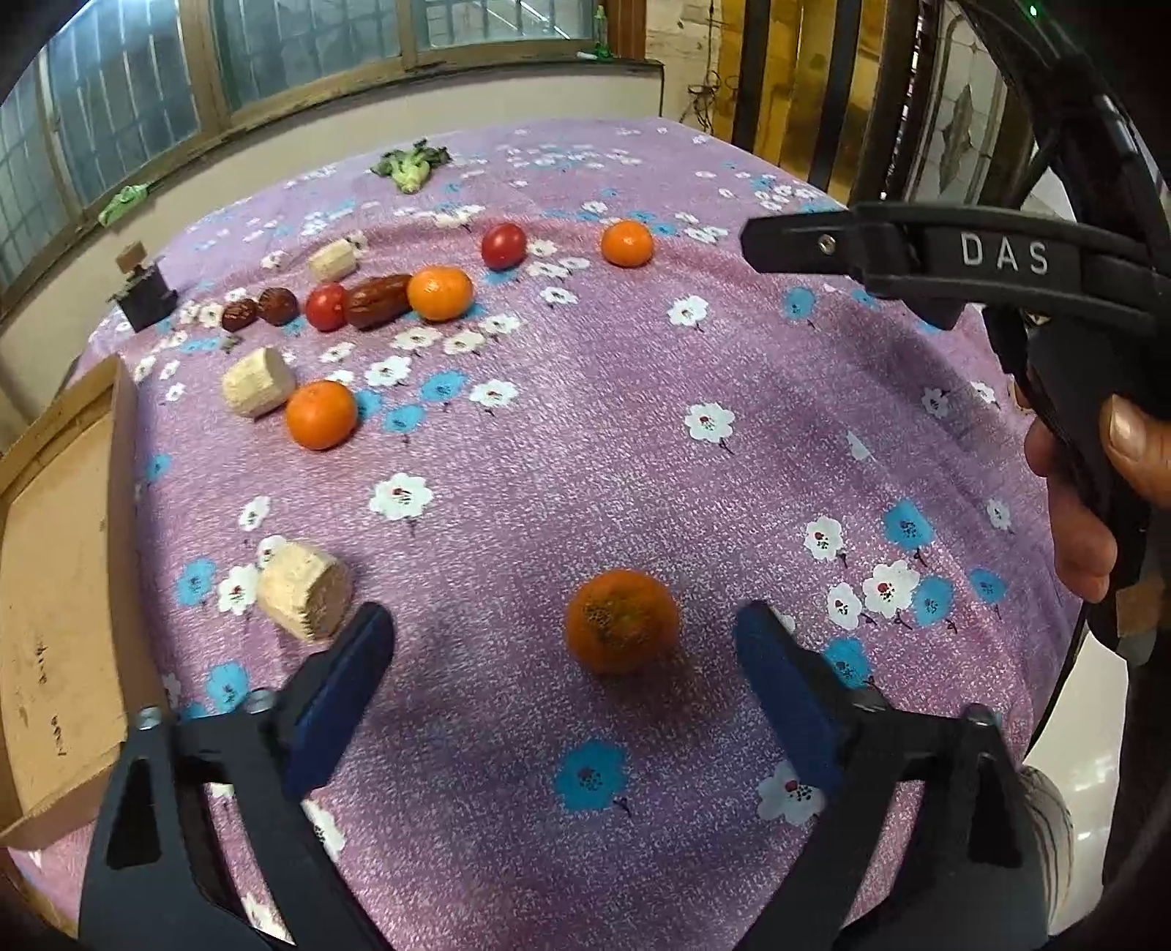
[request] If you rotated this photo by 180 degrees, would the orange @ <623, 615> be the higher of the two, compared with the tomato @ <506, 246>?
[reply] yes
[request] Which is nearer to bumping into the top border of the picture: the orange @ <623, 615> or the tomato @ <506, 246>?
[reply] the tomato
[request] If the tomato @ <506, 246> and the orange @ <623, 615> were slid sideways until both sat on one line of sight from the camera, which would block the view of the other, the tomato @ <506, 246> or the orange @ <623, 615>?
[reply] the orange
